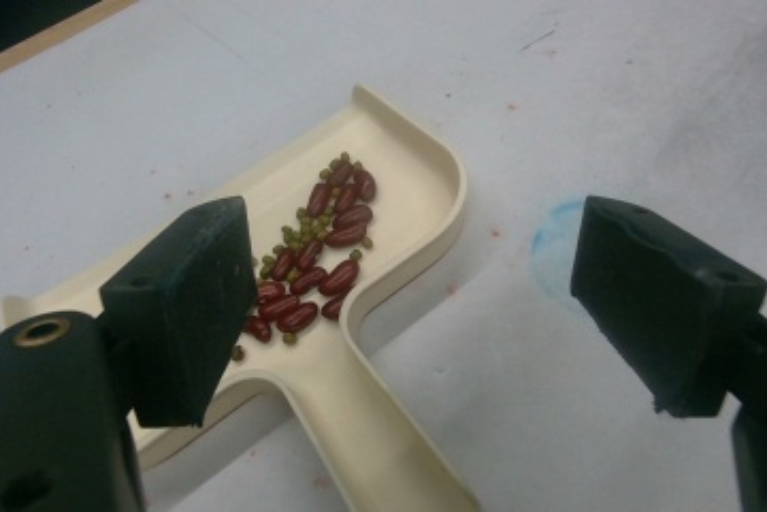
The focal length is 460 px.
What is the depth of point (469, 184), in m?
0.19
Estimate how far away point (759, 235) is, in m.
0.15
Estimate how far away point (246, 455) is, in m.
0.15
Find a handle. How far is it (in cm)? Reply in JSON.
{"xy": [384, 464], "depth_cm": 13.7}
